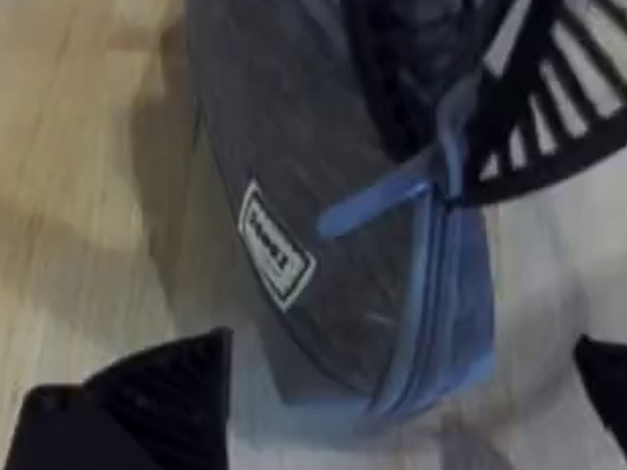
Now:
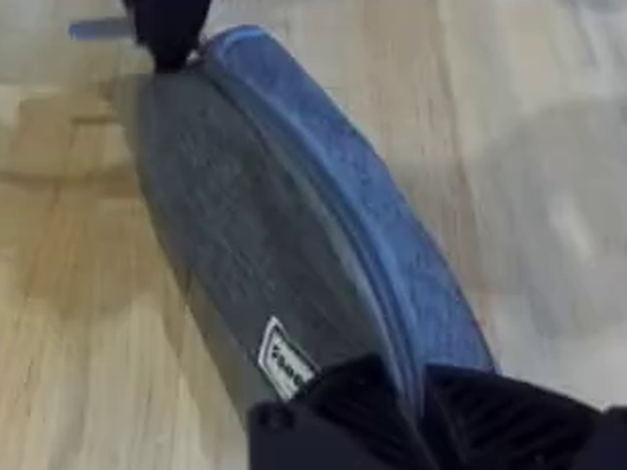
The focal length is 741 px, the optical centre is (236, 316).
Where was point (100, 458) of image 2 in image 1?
[100, 305]
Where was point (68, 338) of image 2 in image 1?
[72, 187]
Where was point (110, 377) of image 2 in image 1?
[113, 228]
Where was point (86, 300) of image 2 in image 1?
[91, 150]
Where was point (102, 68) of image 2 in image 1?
out of view
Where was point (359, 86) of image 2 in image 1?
out of view
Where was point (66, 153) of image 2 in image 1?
out of view
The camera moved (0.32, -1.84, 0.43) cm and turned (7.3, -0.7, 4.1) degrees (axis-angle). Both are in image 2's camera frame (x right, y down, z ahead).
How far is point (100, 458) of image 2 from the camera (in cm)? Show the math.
Same point in image 1: (100, 305)
Lens distortion: small
Without the rotation = (100, 305) rotated by (-7.3, 0.7, -4.1) degrees = (111, 409)
Shift in y = 409 - 458 = -49 px
Pixels from centre = 409 - 316 = 93 px
Depth = (focal length × move down - pixels from centre × move ahead) / shift = (741 × (-1.84) - 93 × 0.43) / (-49) = (-1363.44 - 39.99) / (-49) = -1403.43 / (-49) = 28.6 cm
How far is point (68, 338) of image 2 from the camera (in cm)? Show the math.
Same point in image 1: (72, 187)
Lens distortion: small
Without the rotation = (72, 187) rotated by (-7.3, 0.7, -4.1) degrees = (78, 294)
Shift in y = 294 - 338 = -44 px
Pixels from centre = 294 - 316 = -22 px
Depth = (focal length × move down - pixels from centre × move ahead) / shift = (741 × (-1.84) - (-22) × 0.43) / (-44) = (-1363.44 - (-9.46)) / (-44) = -1353.98 / (-44) = 30.8 cm
